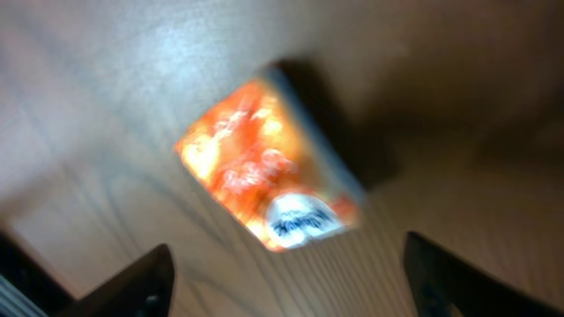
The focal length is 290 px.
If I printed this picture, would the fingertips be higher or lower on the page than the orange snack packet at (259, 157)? Lower
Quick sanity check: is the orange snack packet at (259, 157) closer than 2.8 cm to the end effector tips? Nope
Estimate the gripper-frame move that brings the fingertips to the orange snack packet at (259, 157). Left by 0.8 cm, up by 2.4 cm, forward by 3.0 cm
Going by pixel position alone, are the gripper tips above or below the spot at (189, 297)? Above
